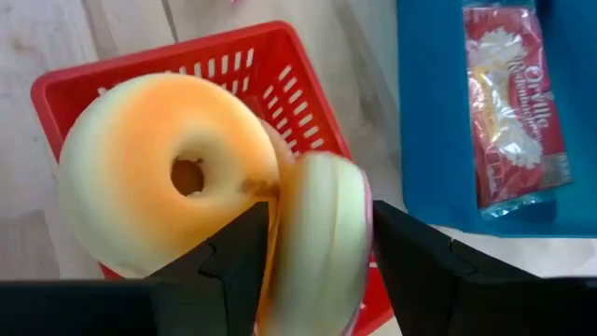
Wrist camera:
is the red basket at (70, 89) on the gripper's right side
no
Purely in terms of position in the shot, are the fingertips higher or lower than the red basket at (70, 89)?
In the shot, the fingertips appear lower than the red basket at (70, 89).
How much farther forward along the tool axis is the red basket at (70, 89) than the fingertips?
Estimated 3.5 cm.
